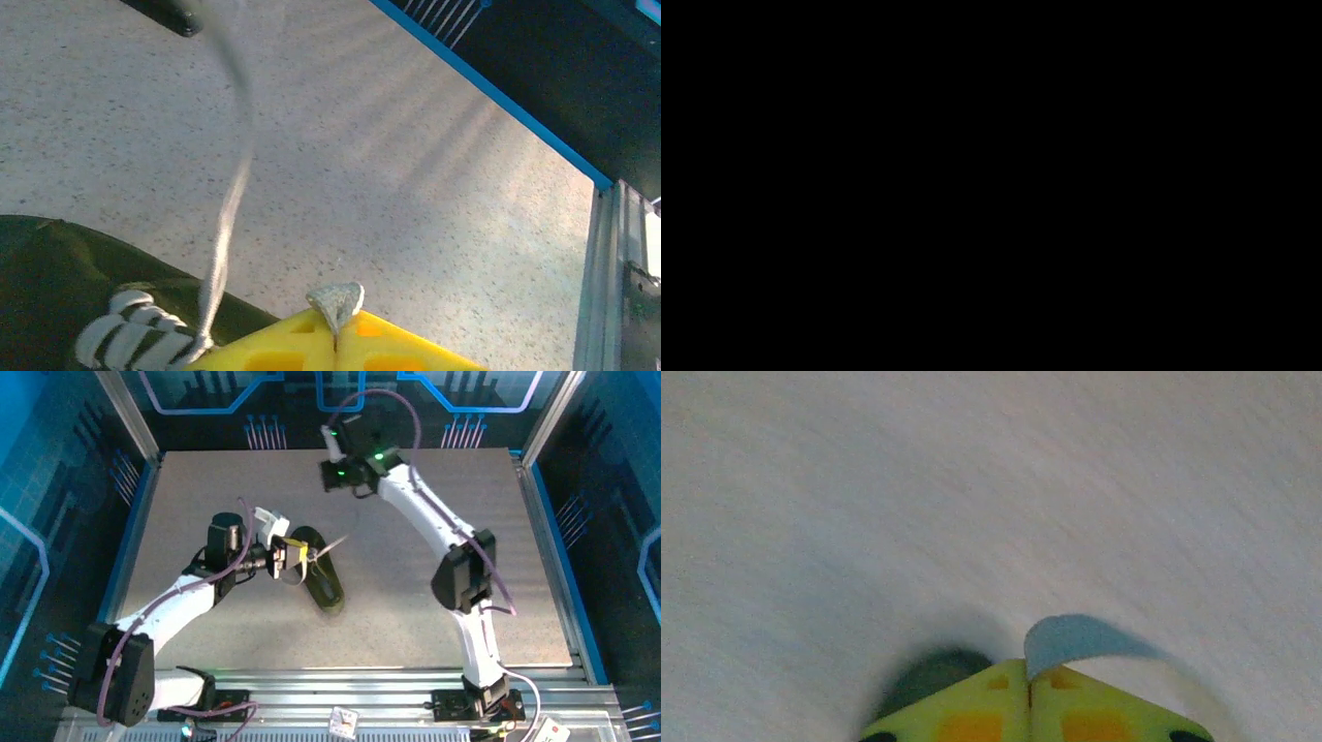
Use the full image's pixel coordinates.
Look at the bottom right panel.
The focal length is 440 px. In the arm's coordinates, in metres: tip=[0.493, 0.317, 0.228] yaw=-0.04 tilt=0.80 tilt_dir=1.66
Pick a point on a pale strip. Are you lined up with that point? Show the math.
Pale strip: at (1080, 637)
Going straight down, the gripper lands at: (1073, 676)
Error right in the picture ≈ 0.006 m
Error up in the picture ≈ 0.025 m
Picture right, in the arm's axes = (cos(yaw), sin(yaw)) = (cos(-0.04), sin(-0.04)) = (0.999, -0.040)
Picture up, in the arm's axes = (-sin(yaw), cos(yaw)) = (0.040, 0.999)
Move = error right × picture right + error up × picture up = 0.006 × (0.999, -0.040) + 0.025 × (0.040, 0.999) = (0.007, 0.025) m
New position = tip + move = (0.493, 0.317) + (0.007, 0.025) = (0.500, 0.342) m
Distance to move = √(0.007² + 0.025²) = 0.026 m
Lined up (within 0.02 m)? 0.026 ≥ 0.02, so no
